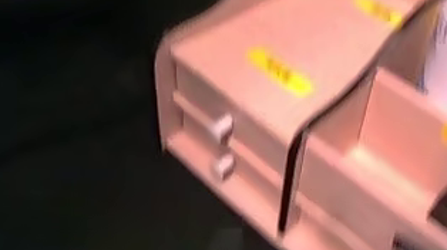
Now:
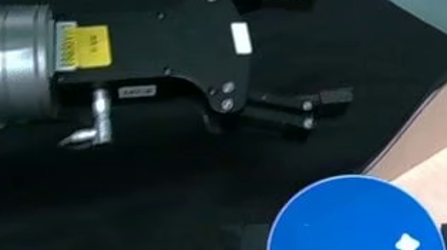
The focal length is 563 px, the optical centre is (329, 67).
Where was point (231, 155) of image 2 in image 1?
[119, 23]
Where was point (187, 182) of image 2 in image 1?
[80, 44]
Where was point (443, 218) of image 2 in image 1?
[285, 33]
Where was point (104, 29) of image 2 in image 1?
out of view
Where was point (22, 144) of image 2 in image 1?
out of view
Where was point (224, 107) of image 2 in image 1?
out of view
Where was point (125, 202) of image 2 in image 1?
[25, 60]
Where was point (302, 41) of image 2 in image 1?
out of view
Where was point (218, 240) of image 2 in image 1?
[111, 83]
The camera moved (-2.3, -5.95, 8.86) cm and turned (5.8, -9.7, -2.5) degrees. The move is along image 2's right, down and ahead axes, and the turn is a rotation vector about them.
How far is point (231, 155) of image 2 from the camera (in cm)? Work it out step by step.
In image 1: (119, 23)
Lens distortion: small
Without the rotation = (119, 23) rotated by (-5.8, 9.7, 2.5) degrees = (223, 74)
Parallax in y = 74 − 155 = -81 px
Pixels from centre = 74 − 67 = 7 px
Depth = (focal length × move down − pixels from centre × move ahead) / parallax = (563 × (-5.95) − 7 × 8.86) / (-81) = (-3349.85 − 62.02) / (-81) = -3411.87 / (-81) = 42.1 cm
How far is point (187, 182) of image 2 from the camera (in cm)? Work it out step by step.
In image 1: (80, 44)
Lens distortion: small
Without the rotation = (80, 44) rotated by (-5.8, 9.7, 2.5) degrees = (187, 93)
Parallax in y = 93 − 182 = -89 px
Pixels from centre = 93 − 67 = 26 px
Depth = (focal length × move down − pixels from centre × move ahead) / parallax = (563 × (-5.95) − 26 × 8.86) / (-89) = (-3349.85 − 230.36) / (-89) = -3580.21 / (-89) = 40.2 cm
